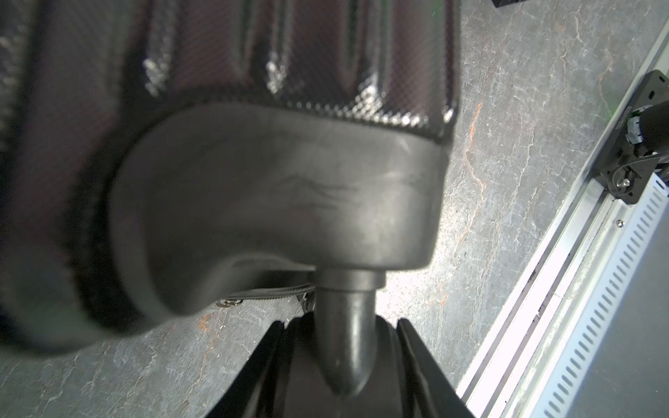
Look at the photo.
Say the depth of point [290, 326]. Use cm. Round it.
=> Roughly 7 centimeters from the viewpoint.
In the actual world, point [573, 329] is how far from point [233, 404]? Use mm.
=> ~413 millimeters
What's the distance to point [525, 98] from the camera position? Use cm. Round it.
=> I'd say 32 centimeters.
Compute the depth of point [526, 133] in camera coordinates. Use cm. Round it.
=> About 31 centimeters.
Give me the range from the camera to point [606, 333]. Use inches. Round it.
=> It's about 12 inches away.
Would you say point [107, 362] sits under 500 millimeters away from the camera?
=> Yes.
